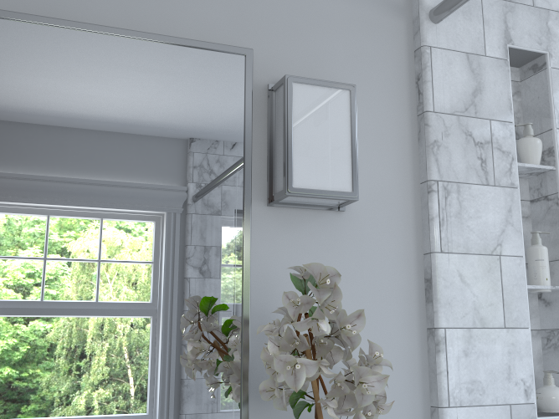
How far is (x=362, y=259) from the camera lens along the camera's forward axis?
62.7 inches

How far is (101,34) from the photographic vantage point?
1.45m

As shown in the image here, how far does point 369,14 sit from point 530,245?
136 inches

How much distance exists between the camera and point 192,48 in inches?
59.5

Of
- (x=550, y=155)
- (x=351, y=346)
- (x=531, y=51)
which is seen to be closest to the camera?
(x=351, y=346)

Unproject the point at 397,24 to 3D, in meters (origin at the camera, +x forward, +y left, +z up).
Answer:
(1.74, -0.28, 0.44)

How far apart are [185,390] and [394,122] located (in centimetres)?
75

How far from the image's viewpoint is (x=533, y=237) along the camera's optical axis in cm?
471

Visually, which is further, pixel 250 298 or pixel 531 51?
pixel 531 51

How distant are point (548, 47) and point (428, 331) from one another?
4163mm

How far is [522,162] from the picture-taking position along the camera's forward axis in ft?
16.4

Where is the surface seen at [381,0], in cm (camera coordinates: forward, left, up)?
(173, -24, 50)

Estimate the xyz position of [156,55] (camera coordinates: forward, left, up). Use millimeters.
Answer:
(1482, 244, 308)

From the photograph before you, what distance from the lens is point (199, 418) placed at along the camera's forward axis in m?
1.39

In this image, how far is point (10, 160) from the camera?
1.35 metres

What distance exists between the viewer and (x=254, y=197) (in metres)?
1.53

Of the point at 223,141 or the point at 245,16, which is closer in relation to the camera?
the point at 223,141

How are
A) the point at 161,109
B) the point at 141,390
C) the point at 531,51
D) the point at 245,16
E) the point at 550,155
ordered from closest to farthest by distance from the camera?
1. the point at 141,390
2. the point at 161,109
3. the point at 245,16
4. the point at 550,155
5. the point at 531,51

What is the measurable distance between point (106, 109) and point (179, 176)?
19cm

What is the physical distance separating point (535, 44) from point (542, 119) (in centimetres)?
59

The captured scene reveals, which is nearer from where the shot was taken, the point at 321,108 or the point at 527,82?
the point at 321,108

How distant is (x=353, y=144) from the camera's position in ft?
5.02

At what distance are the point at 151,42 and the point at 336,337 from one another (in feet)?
2.29
